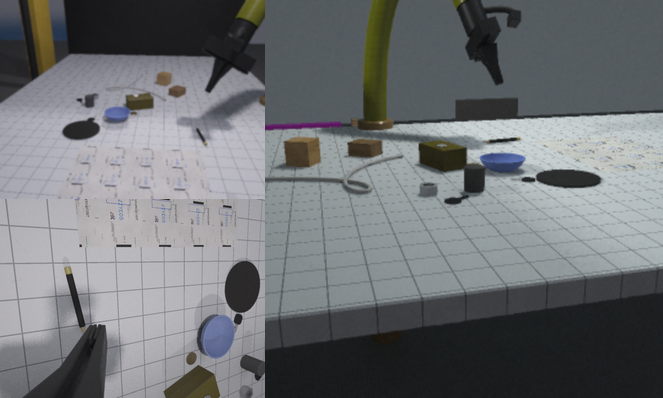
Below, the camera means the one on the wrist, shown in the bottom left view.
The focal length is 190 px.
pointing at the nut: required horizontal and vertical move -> 265 millimetres right and 267 millimetres down.
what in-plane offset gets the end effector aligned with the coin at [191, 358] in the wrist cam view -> 126 millimetres right and 156 millimetres down.
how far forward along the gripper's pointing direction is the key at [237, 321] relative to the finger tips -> 231 millimetres.
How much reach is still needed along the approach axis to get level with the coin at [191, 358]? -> 166 millimetres.
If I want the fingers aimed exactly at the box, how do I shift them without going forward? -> 123 millimetres right and 178 millimetres down.
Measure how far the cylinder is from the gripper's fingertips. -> 385 millimetres.
